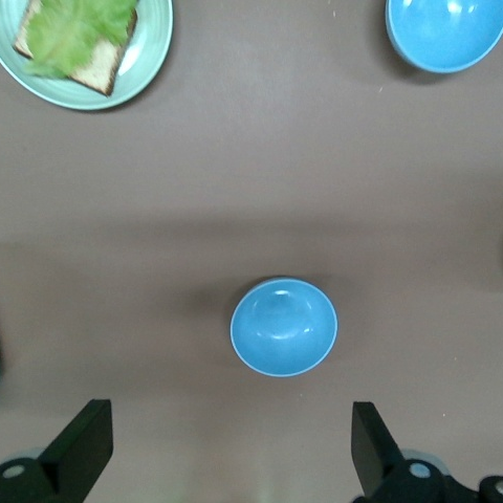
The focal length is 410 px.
1. Left or right: where is the blue bowl at pixel (x=285, y=322) relative to the jaws?
Going by the photo, right.
2. From the tips of the fingers, how far forward along the approach axis is the blue bowl at pixel (x=285, y=322)? [centimeters]
I'd say 38.4 centimeters.
